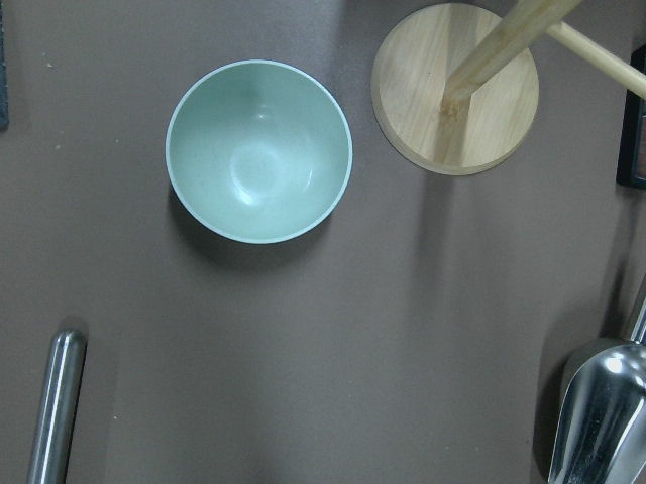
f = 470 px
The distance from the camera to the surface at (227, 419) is thirty-eight centimetres.
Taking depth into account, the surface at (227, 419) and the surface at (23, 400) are sixteen centimetres apart.
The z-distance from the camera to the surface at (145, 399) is thirty-seven centimetres.
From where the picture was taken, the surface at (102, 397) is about thirty-seven centimetres away.
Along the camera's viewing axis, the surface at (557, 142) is forty-two centimetres out.
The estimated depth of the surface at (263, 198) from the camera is thirty-eight centimetres.
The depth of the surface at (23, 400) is thirty-seven centimetres.
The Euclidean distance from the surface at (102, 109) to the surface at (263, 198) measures fifteen centimetres.
